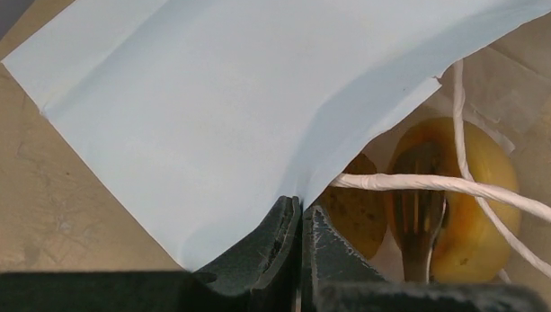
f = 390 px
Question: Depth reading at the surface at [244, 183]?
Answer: about 0.188 meters

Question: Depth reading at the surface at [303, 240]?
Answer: about 0.100 meters

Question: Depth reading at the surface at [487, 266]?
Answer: about 0.196 meters

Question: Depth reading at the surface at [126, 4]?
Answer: about 0.244 meters

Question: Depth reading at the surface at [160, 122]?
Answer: about 0.212 meters

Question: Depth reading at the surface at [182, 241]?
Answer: about 0.191 meters

